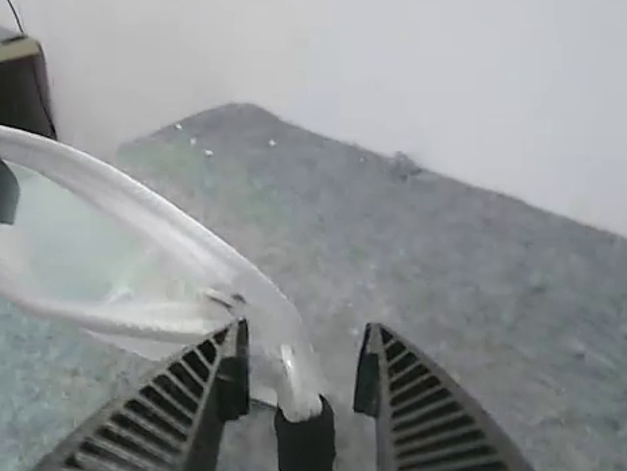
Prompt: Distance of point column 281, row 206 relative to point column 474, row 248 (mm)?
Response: About 165 mm.

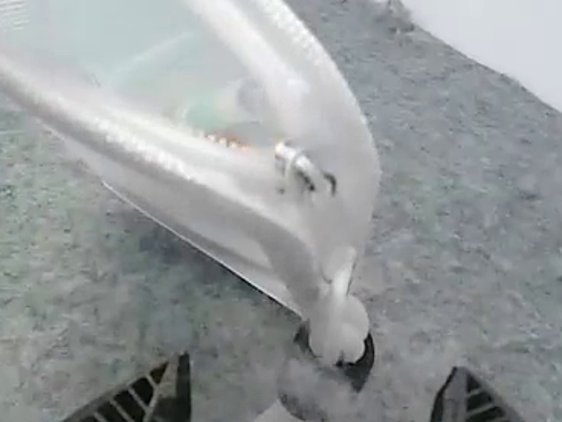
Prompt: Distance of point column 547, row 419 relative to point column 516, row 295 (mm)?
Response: About 64 mm.

